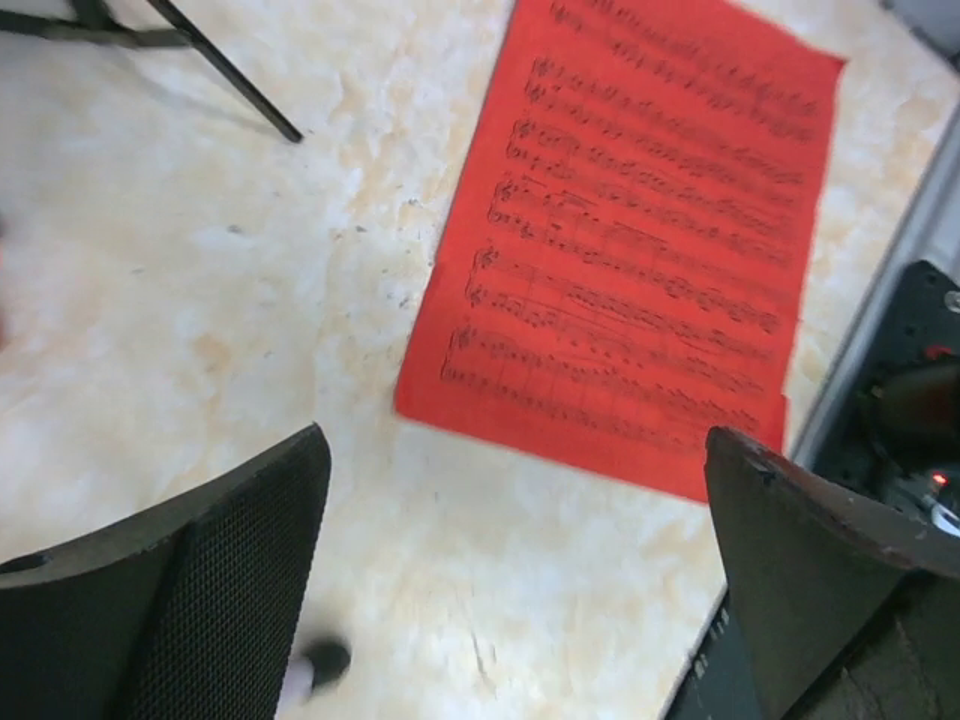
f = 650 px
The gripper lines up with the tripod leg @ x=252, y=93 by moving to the left.
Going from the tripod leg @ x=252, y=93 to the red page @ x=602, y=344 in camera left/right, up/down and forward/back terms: 15.9 cm to the right, 10.7 cm down and 6.0 cm forward.
